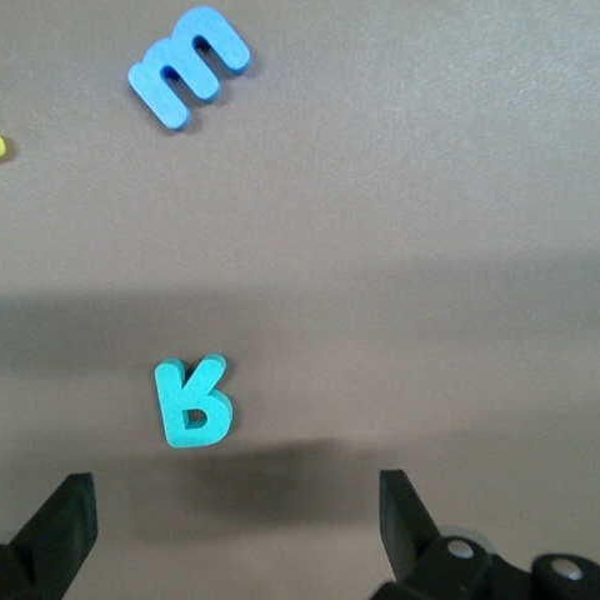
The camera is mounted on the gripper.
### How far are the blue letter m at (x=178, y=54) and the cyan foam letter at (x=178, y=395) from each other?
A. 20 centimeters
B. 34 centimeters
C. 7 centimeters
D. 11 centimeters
D

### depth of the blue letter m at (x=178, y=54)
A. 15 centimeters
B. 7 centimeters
A

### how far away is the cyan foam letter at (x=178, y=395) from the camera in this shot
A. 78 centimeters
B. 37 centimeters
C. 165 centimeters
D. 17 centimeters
D

